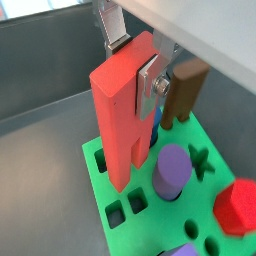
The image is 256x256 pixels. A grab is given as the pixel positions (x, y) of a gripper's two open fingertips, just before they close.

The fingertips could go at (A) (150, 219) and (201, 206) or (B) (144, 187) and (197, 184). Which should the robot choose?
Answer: B

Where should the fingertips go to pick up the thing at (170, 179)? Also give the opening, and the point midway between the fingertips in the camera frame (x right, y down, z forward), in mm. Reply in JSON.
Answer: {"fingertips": [[150, 157], [189, 193]], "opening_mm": 72, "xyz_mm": [70, 56, 249]}

